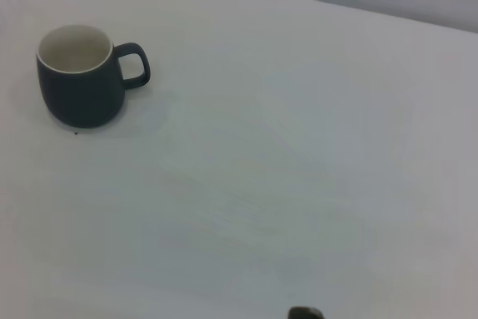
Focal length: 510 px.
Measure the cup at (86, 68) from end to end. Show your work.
True size ≈ 10.5 cm
Opposite edges: (48, 108), (111, 43)
Size in pixels = √((111 - 48)² + (108 - 43)²) = 91 px
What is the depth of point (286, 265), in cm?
51.4
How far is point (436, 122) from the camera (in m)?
0.620
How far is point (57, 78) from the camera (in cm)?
52.7
